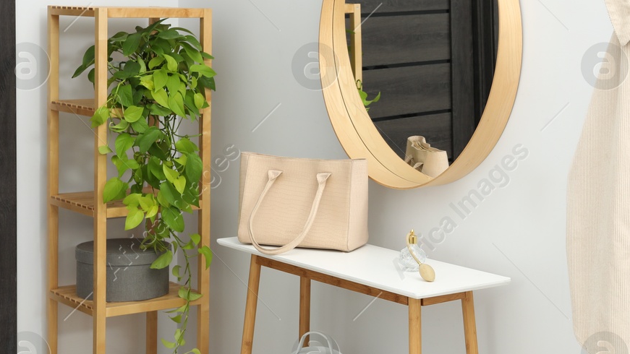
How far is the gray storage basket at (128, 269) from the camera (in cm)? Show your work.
Edges: (76, 268), (169, 268)
Physical size ≈ 28.7 cm
Apparent size = 169 - 76 = 93 px
Focal length ≈ 1050 px
Distance = focal length × physical size / apparent size = 1050 × 28.7 / 93 = 324.0 cm
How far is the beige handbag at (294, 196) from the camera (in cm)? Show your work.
Edges: (239, 201), (368, 201)
Physical size ≈ 32.5 cm
Apparent size = 368 - 239 = 129 px
Distance = focal length × physical size / apparent size = 1050 × 32.5 / 129 = 264.5 cm
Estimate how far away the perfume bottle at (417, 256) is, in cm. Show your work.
Edges: (408, 232), (433, 281)
Physical size ≈ 12.6 cm
Apparent size = √((433 - 408)² + (281 - 232)²) = 55 px
Distance = focal length × physical size / apparent size = 1050 × 12.6 / 55 = 240.5 cm
